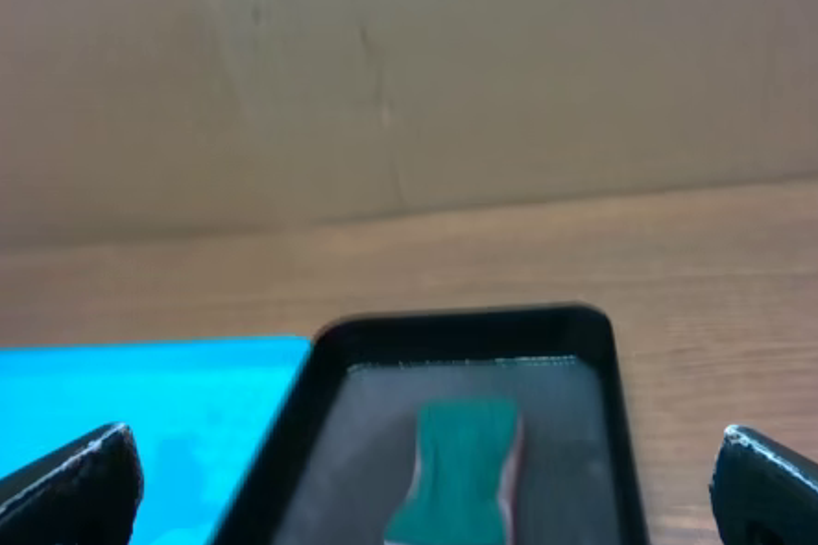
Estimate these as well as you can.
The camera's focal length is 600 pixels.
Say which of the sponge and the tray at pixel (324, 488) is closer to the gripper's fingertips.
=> sponge
